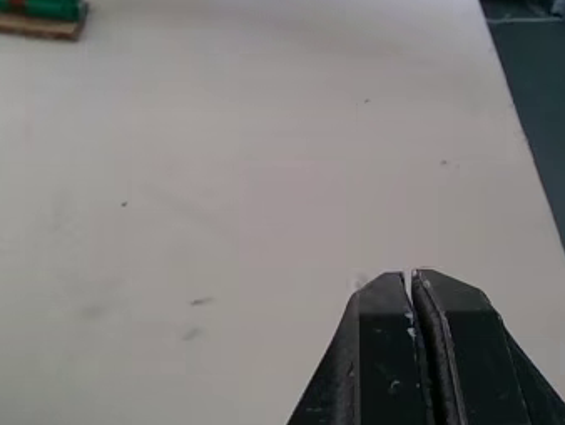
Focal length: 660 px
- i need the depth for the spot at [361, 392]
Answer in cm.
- 6.6 centimeters.
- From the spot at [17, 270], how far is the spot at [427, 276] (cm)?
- 15.3 centimeters.
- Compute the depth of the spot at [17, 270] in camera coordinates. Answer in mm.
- 204 millimeters.
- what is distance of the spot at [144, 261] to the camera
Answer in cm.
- 20.9 centimeters.
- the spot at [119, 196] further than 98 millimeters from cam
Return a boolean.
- True
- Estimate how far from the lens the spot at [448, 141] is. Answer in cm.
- 25.5 centimeters.
